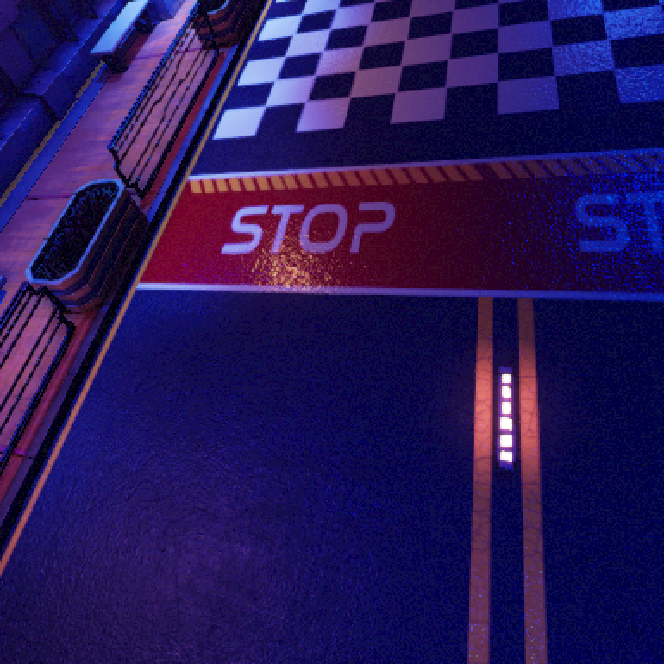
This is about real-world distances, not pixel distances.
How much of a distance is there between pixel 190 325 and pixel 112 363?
130cm

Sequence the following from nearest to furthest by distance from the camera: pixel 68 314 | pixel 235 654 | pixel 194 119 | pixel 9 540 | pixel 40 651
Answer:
pixel 235 654 → pixel 40 651 → pixel 9 540 → pixel 68 314 → pixel 194 119

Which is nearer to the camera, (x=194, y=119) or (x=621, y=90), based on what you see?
(x=621, y=90)

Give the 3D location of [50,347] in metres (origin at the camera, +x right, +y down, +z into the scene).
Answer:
(-4.42, 0.21, 8.40)

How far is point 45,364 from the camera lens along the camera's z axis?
8.24 meters

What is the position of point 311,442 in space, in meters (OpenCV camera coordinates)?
(-0.28, 1.28, 6.91)

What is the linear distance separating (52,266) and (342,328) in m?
4.59

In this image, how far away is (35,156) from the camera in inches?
458

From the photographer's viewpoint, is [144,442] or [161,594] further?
[144,442]

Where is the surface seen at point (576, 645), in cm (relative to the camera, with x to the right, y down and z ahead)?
(210, 268, 542)

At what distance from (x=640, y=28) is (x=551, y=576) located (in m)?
9.22

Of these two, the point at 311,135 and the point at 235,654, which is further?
the point at 311,135

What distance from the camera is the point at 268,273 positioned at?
848cm

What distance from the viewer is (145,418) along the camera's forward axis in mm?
7587

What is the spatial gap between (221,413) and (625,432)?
466 centimetres

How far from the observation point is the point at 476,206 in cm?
827

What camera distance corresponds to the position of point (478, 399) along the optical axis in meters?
6.74

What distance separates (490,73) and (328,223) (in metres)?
4.37

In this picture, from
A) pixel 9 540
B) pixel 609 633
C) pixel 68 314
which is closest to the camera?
pixel 609 633

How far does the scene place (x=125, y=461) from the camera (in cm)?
731

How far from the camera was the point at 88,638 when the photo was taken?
6.28m

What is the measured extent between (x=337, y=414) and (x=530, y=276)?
3.11 m

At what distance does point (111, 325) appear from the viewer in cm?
863
